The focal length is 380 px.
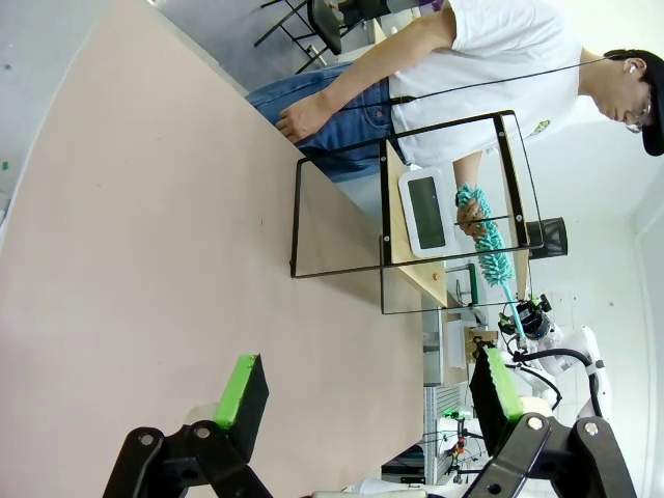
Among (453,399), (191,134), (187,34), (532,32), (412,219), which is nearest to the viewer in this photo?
(191,134)

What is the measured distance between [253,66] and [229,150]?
1.491m

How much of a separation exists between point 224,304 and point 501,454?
390 millimetres

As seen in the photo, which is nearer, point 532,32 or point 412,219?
point 412,219

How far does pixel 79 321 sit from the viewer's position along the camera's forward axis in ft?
0.856

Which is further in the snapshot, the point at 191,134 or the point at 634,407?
the point at 634,407

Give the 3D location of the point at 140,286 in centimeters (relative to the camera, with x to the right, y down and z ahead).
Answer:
(-18.2, 3.1, 32.5)

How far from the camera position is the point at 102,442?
0.252 meters

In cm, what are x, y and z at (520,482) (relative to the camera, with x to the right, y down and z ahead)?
(4.2, 5.2, 6.6)

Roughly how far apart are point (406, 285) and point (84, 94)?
991 mm

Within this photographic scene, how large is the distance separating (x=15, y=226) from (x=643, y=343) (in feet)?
13.824

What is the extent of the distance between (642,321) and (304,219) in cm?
383.0

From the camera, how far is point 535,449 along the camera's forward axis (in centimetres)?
7.6

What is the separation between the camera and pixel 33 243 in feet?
0.755

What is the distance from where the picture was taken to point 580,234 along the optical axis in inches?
128.95

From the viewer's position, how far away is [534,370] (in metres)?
0.930

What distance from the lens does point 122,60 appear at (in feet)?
1.039

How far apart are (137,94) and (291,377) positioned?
1.388 ft

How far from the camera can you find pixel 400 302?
1045mm

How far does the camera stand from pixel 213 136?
44.3cm

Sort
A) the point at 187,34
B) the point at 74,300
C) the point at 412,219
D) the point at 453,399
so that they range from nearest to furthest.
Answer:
the point at 74,300 → the point at 412,219 → the point at 187,34 → the point at 453,399

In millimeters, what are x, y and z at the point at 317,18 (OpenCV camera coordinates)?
(-60, -1018, 1397)

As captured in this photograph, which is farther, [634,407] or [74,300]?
[634,407]
